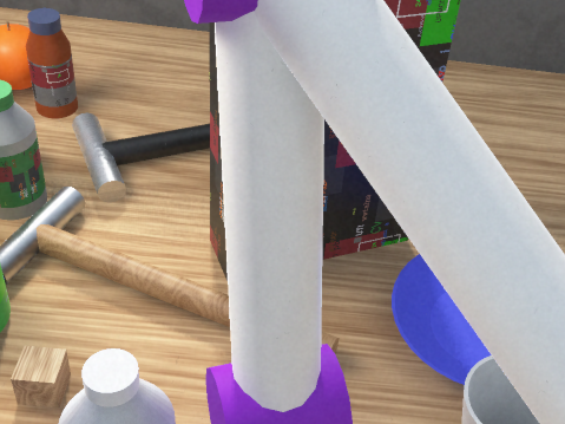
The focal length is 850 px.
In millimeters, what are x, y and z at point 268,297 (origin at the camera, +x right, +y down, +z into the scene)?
(-7, 46, 464)

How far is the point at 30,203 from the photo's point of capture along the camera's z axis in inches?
31.52

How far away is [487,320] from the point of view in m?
0.36

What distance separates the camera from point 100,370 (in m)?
0.48

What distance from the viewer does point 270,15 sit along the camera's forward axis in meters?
0.38

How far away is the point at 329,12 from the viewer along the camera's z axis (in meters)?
0.37

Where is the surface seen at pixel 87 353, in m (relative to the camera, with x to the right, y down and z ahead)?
(-0.155, 0.113, 0.697)

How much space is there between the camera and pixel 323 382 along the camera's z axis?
0.52 meters

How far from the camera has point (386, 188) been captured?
0.37 m

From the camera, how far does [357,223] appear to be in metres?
0.77

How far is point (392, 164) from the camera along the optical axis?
0.37 m
